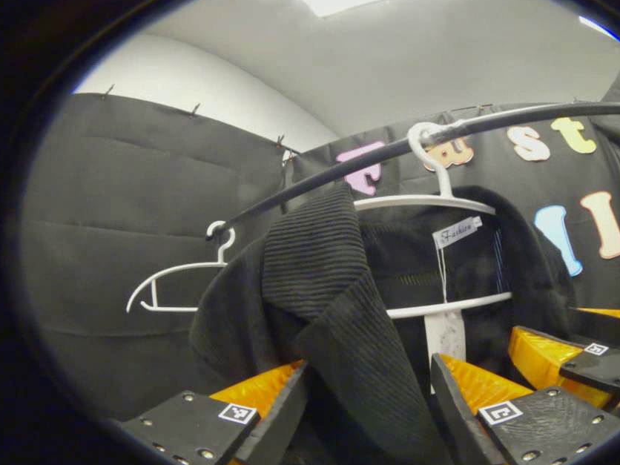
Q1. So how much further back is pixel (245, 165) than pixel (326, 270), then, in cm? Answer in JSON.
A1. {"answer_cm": 111.3}

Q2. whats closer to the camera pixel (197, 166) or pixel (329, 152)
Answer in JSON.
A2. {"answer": "pixel (197, 166)"}

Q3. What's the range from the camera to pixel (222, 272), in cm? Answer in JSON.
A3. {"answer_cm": 16.2}

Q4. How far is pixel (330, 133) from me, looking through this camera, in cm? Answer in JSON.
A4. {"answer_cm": 288.5}

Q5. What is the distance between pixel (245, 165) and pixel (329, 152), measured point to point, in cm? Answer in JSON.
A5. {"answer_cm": 49.0}

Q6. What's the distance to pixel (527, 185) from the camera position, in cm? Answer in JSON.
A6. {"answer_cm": 63.2}

